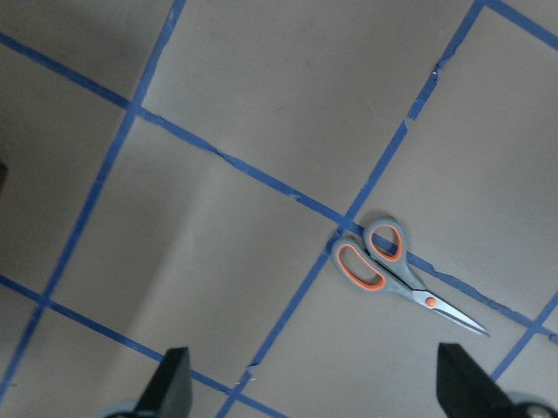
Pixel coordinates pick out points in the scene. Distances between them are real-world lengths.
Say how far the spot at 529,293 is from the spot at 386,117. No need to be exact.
Looks like 24 centimeters.

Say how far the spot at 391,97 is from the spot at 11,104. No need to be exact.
Looks like 37 centimeters.

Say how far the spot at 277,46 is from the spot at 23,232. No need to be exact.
Looks like 33 centimeters.

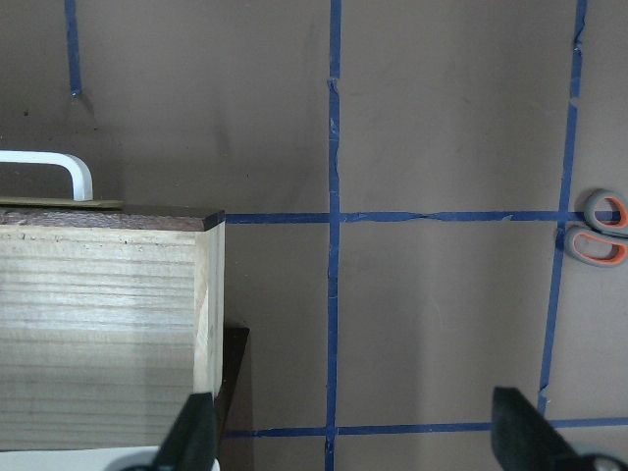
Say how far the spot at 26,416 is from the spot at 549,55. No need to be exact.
Looks like 56 centimeters.

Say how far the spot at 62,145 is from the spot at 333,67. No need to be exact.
Looks like 27 centimeters.

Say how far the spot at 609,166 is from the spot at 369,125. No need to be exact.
Looks like 25 centimeters.

